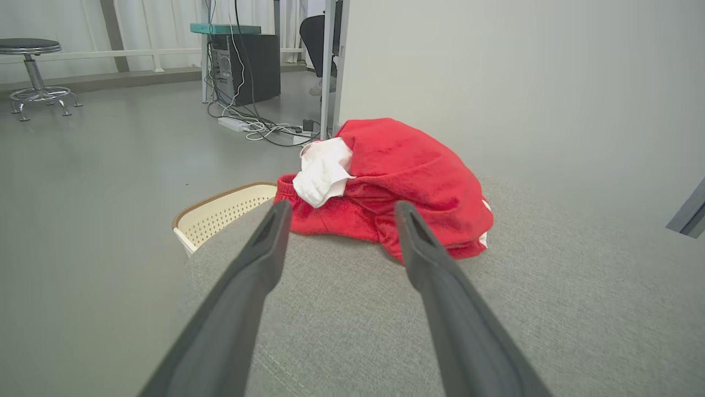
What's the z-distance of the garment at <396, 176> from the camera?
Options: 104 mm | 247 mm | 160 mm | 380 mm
247 mm
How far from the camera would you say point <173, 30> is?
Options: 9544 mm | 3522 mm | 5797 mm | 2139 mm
2139 mm
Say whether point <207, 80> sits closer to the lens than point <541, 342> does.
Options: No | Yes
No
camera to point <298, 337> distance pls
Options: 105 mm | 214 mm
214 mm
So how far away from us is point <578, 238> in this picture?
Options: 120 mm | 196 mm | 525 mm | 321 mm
321 mm
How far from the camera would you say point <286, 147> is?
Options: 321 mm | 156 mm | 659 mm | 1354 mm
1354 mm
